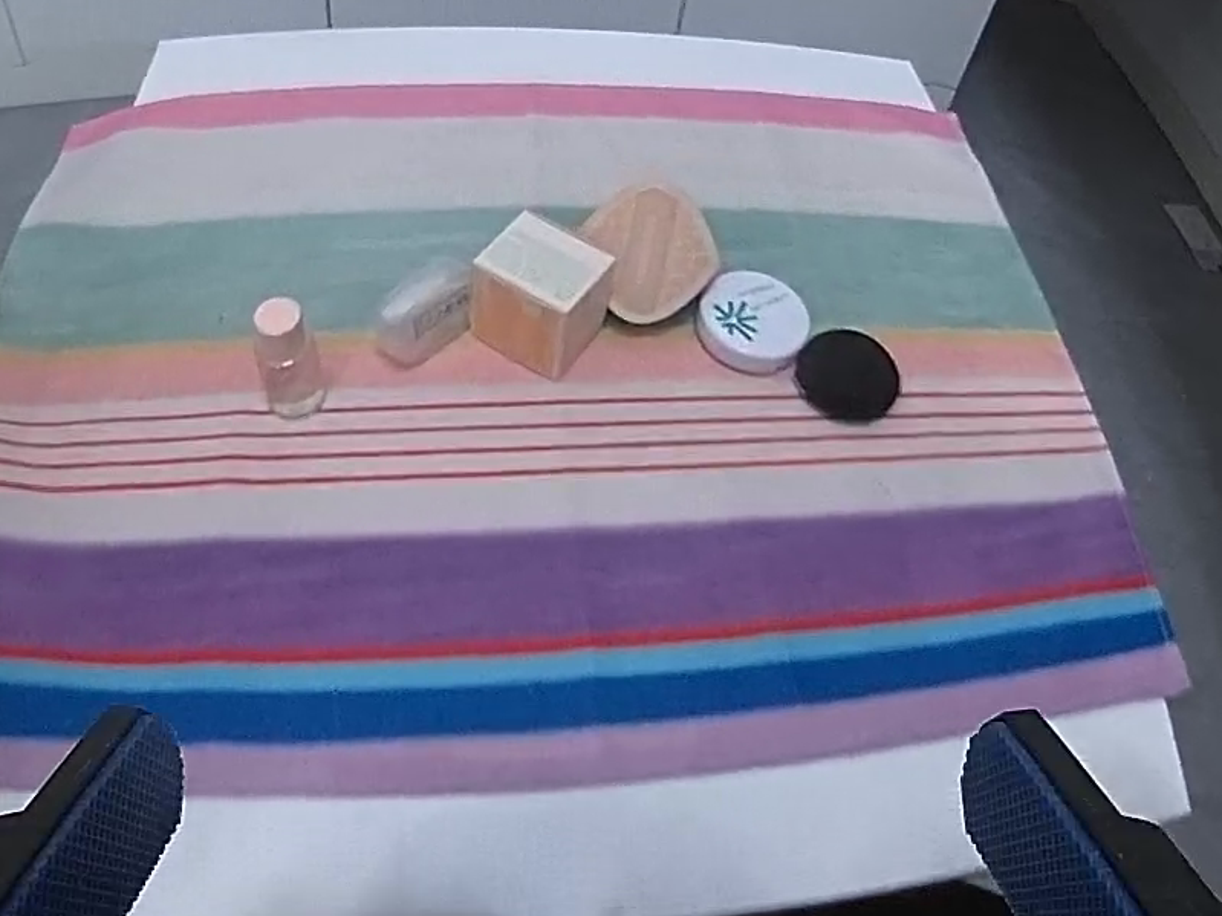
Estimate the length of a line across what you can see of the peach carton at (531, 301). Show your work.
Physical span ≈ 6.5 cm
Edges: (502, 356), (569, 234)
Apparent span = √((569 − 502)² + (356 − 234)²) = 139 px
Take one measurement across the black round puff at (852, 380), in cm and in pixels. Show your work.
Physical span ≈ 5.5 cm
Edges: (805, 342), (890, 410)
Apparent span = √((890 − 805)² + (410 − 342)²) = 109 px
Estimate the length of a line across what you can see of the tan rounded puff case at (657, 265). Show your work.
Physical span ≈ 6.5 cm
Edges: (625, 190), (678, 312)
Apparent span = √((678 − 625)² + (312 − 190)²) = 133 px
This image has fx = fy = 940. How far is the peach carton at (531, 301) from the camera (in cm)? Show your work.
Distance from the camera = focal length × physical span / apparent span = 940 × 6.5 / 139 = 44.0 cm
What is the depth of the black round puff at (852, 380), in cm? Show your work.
Distance from the camera = focal length × physical span / apparent span = 940 × 5.5 / 109 = 47.4 cm
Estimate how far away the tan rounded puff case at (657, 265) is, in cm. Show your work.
Distance from the camera = focal length × physical span / apparent span = 940 × 6.5 / 133 = 45.9 cm
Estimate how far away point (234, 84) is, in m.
0.54
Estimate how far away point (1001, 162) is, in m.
1.30
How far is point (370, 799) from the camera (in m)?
0.34
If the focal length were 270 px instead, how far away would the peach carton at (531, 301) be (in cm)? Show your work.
Distance from the camera = focal length × physical span / apparent span = 270 × 6.5 / 139 = 12.6 cm
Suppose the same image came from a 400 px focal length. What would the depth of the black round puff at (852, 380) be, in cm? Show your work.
Distance from the camera = focal length × physical span / apparent span = 400 × 5.5 / 109 = 20.2 cm
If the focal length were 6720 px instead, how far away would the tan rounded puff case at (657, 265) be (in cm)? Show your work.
Distance from the camera = focal length × physical span / apparent span = 6720 × 6.5 / 133 = 328.4 cm
